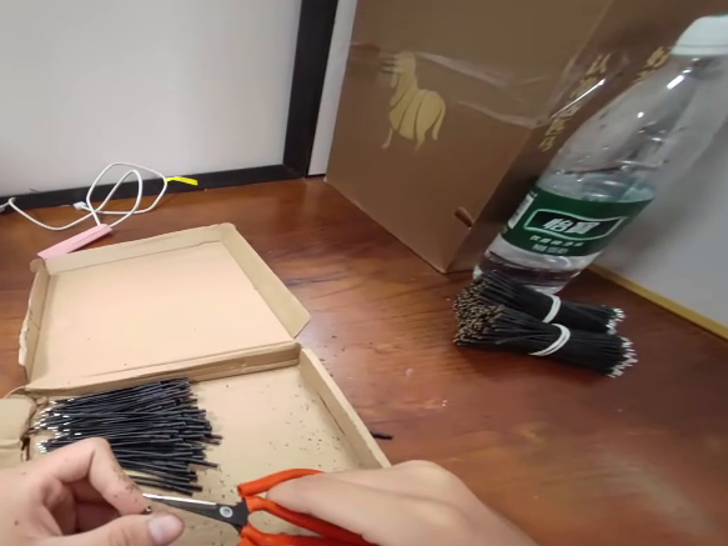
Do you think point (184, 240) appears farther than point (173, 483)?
Yes

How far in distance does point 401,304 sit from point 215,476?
25.6 centimetres

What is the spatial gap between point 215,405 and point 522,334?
0.218 metres

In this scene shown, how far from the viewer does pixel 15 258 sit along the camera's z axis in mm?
382

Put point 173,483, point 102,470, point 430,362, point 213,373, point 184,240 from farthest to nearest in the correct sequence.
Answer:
1. point 184,240
2. point 430,362
3. point 213,373
4. point 173,483
5. point 102,470

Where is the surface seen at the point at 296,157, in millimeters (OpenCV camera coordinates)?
(-95, -225, 647)

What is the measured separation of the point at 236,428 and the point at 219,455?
26 mm

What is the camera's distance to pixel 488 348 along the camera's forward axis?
0.376 metres

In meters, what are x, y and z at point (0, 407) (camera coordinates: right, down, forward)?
(-0.217, 0.113, 0.183)

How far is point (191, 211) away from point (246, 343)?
1.108ft

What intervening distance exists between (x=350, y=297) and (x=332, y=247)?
10.5 cm

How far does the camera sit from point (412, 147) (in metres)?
0.490

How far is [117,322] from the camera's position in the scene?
0.286m

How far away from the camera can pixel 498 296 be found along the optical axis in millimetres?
384

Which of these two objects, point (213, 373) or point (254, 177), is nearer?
point (213, 373)

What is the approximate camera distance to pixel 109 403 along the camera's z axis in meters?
0.222

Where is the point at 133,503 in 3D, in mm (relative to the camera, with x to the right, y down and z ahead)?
(-86, 129, 137)

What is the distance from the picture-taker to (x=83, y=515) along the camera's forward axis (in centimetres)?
13.8

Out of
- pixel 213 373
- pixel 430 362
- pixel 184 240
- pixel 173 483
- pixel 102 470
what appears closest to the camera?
pixel 102 470

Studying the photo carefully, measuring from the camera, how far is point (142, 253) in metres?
0.395

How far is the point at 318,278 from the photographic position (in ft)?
1.399

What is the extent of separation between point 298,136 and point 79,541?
647 millimetres

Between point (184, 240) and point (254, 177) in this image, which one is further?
point (254, 177)
